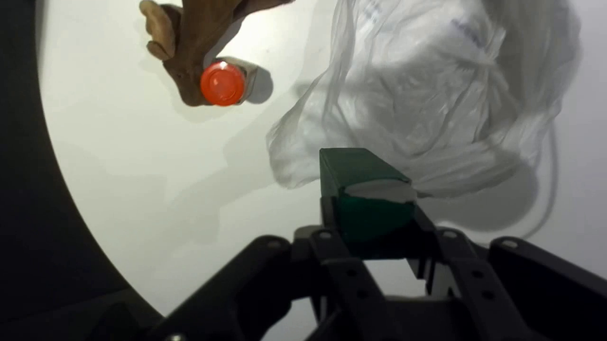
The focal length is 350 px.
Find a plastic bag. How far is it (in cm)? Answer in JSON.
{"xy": [437, 91], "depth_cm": 45.7}
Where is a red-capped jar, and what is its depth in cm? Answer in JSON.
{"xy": [228, 76], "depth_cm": 34.6}
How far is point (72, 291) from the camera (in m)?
1.495
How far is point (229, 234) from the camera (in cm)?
54.0
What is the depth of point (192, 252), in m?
0.552
